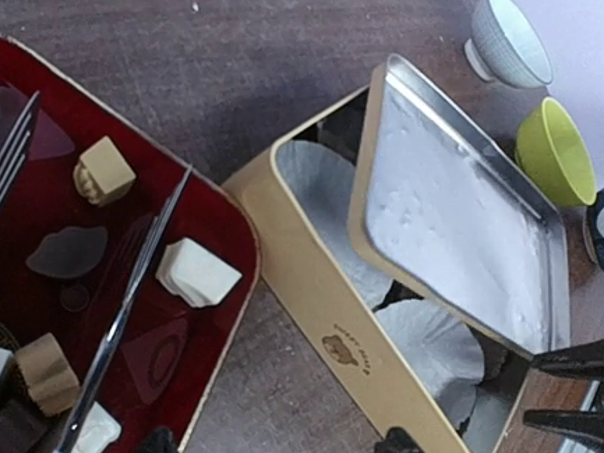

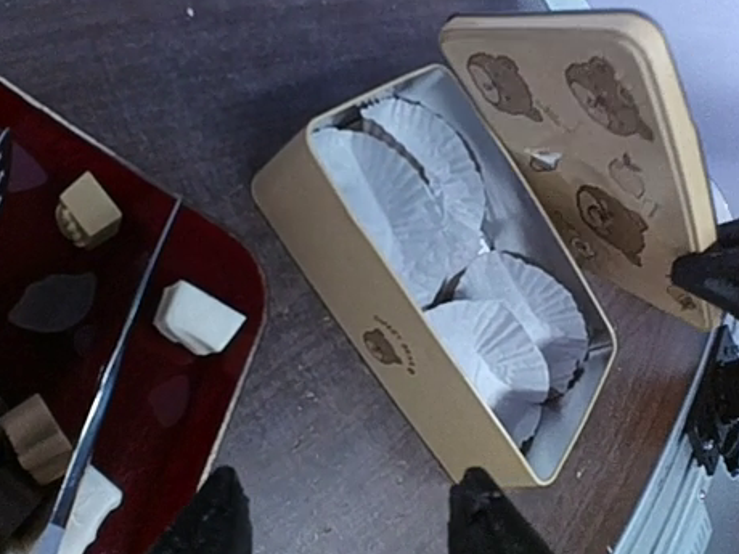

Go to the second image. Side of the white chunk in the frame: left.
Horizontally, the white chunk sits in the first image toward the left.
